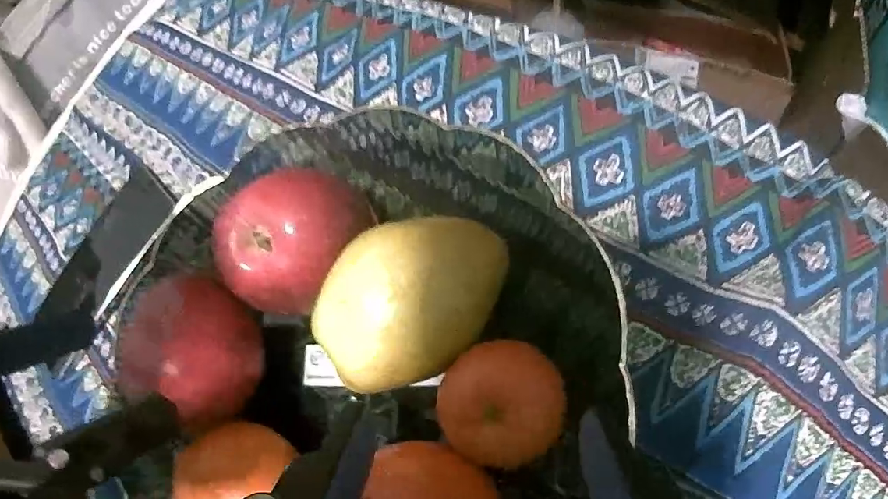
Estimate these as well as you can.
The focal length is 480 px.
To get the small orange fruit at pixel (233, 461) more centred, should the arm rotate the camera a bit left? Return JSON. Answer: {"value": "yes"}
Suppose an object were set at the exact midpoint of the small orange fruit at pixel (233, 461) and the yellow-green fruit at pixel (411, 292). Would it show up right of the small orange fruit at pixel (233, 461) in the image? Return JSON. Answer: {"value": "yes"}
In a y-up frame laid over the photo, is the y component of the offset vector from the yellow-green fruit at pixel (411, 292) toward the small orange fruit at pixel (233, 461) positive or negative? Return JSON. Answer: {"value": "negative"}
